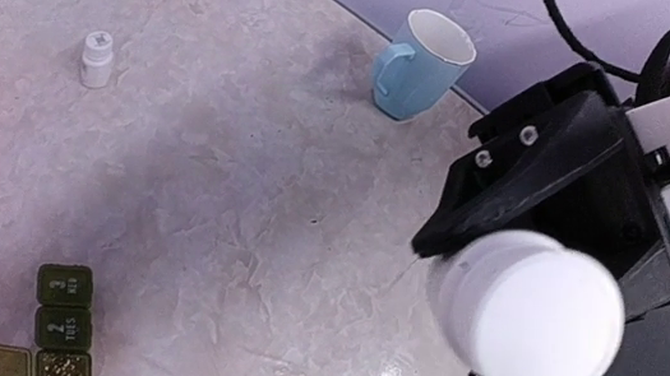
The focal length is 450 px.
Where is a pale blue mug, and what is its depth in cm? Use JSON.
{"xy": [425, 37], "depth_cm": 46.1}
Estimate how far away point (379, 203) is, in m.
0.442
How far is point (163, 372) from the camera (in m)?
0.277
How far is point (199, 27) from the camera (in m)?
0.451
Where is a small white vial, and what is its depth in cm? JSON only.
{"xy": [96, 56], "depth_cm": 32.7}
